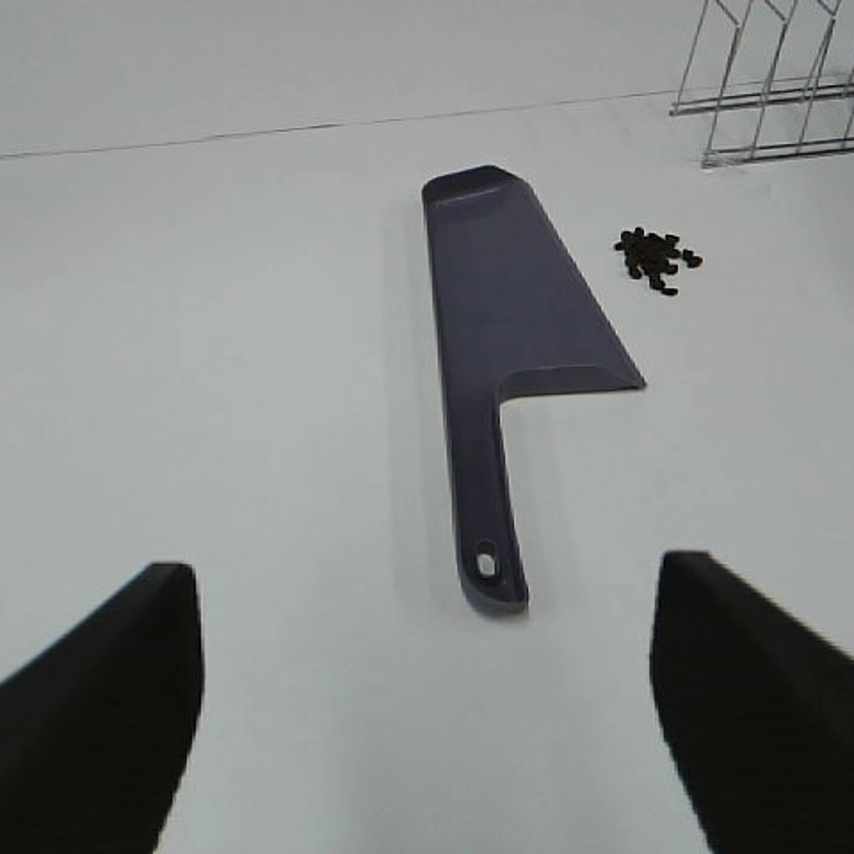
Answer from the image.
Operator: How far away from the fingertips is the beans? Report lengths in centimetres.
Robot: roughly 45 centimetres
